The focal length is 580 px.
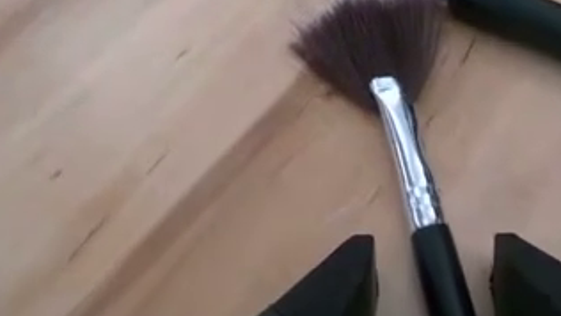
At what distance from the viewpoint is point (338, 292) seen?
7.9 centimetres

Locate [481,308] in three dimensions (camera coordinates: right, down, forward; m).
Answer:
(0.034, 0.026, 0.093)

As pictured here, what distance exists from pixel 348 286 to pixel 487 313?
1.12 inches

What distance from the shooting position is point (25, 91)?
14.1 centimetres

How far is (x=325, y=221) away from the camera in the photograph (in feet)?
0.34

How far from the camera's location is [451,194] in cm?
10.5

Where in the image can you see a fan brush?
[405, 153]

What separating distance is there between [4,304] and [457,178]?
8.2 cm

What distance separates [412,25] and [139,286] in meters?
0.08

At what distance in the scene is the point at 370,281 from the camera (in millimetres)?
90

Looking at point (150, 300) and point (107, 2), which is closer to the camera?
point (150, 300)

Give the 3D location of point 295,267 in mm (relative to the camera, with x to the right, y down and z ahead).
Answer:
(3, 19, 99)

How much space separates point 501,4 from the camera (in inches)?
5.00

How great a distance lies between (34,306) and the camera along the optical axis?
0.341ft

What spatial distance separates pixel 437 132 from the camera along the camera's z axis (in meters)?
0.11
